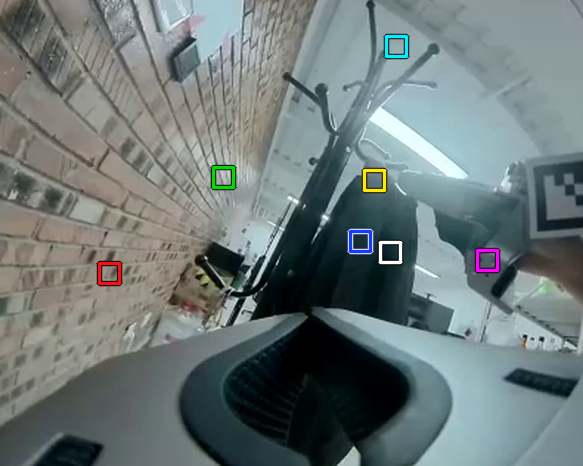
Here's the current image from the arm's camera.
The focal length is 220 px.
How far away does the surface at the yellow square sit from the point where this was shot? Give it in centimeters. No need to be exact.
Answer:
Roughly 28 cm from the viewpoint.
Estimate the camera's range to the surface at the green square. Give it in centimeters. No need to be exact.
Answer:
It's roughly 142 cm from the lens.
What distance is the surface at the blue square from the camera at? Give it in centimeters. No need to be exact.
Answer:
That's 25 cm.
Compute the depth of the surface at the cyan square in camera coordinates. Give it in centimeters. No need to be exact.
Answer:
The surface at the cyan square sits about 119 cm away.
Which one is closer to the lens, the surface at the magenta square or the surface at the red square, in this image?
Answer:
It looks like the surface at the magenta square is nearer.
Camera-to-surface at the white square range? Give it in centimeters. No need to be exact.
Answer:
Approximately 24 cm.
